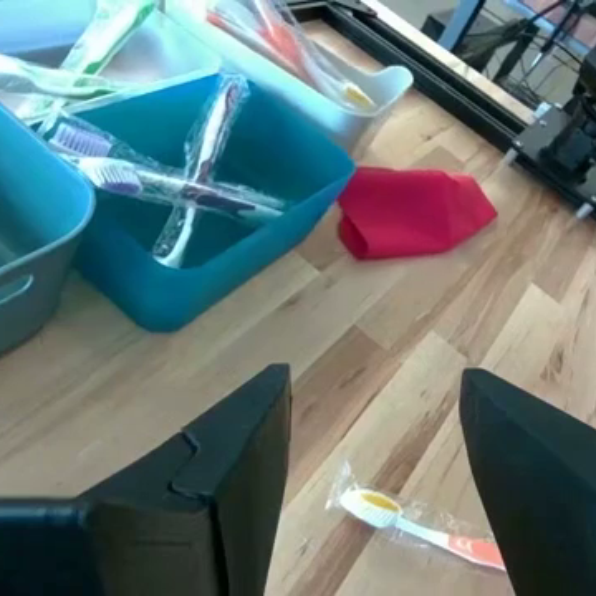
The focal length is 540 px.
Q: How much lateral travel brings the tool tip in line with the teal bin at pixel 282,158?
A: 4.4 centimeters left
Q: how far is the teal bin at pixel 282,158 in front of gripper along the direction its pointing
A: 32.7 centimeters
